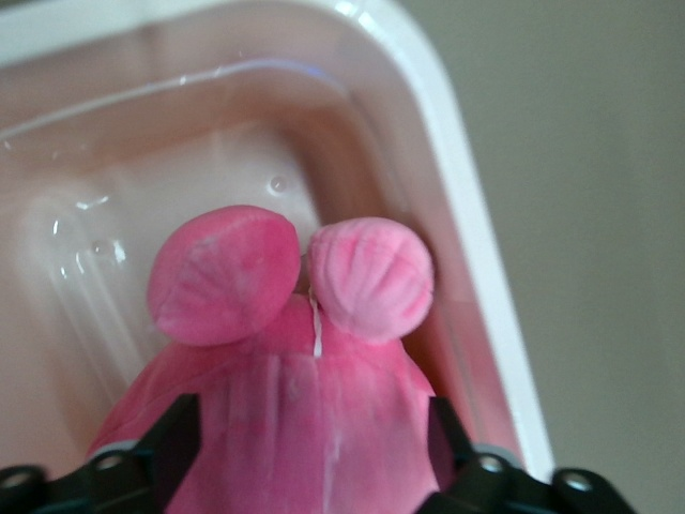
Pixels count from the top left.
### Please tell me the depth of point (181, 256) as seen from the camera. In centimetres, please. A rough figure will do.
17

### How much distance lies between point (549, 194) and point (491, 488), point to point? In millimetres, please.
250

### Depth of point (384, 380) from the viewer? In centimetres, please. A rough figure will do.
18

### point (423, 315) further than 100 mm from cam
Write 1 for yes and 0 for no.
1

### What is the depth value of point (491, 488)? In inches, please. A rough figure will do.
4

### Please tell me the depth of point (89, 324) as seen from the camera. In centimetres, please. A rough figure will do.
26

